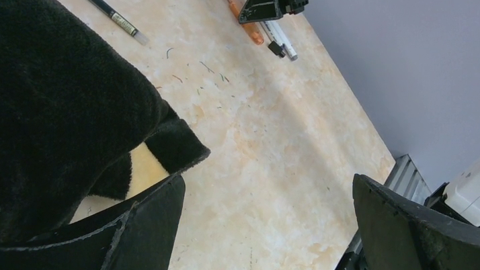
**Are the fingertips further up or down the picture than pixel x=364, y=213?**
up

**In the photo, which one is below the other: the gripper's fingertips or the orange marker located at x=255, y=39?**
the gripper's fingertips

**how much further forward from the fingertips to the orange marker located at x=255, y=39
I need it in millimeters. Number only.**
376

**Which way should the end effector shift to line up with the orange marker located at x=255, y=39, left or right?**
left

